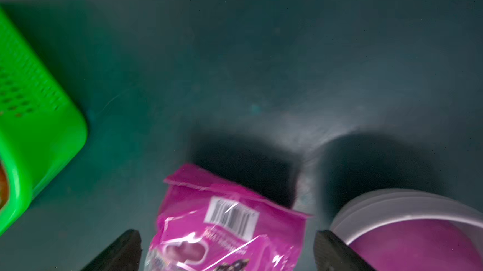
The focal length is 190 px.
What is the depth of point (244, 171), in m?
0.205
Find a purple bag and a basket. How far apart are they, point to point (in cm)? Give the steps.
Purple bag: pixel (224, 253), depth ≈ 15.5 cm
Basket: pixel (30, 122), depth ≈ 17.0 cm
Gap across the image ≈ 20.5 cm
Depth gap = 17.0 − 15.5 = 1.5 cm
Distance = √(gap across the image² + depth gap²) = √(20.5² + 1.5²) = 20.6 cm
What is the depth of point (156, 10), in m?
0.183
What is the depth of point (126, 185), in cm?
26.1
